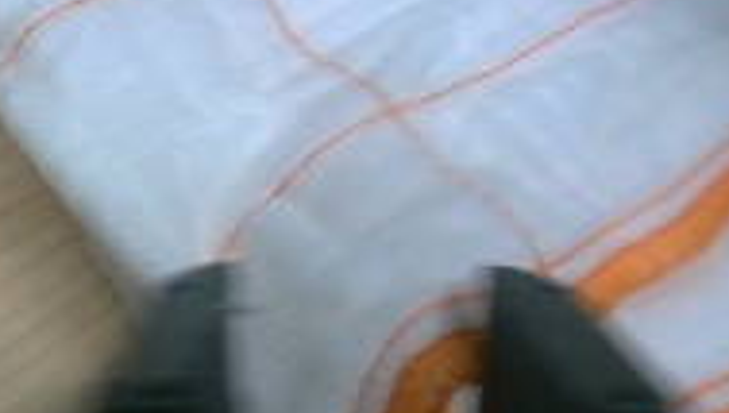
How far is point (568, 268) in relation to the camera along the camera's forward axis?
11.3 cm

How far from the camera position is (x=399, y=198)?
0.355 feet

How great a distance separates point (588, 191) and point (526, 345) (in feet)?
0.146

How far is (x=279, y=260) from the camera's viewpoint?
102 mm

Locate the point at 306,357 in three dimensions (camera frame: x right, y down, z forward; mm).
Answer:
(-7, 18, 97)

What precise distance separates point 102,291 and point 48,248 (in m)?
0.012

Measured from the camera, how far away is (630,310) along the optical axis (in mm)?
121

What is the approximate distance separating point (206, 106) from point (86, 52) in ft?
0.060

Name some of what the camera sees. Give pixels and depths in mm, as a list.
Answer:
- cloth (372, 94): 122 mm

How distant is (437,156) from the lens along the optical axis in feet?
0.381

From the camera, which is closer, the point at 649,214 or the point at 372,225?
the point at 372,225

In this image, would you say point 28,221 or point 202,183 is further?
point 28,221

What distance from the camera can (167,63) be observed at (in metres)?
0.117

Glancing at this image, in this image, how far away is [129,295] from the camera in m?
0.112

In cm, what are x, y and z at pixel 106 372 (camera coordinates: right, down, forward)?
(-3.9, 2.5, 12.0)

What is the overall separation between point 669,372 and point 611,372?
4.3cm

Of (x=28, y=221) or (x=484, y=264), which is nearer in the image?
(x=484, y=264)

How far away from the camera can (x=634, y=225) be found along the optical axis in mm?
123
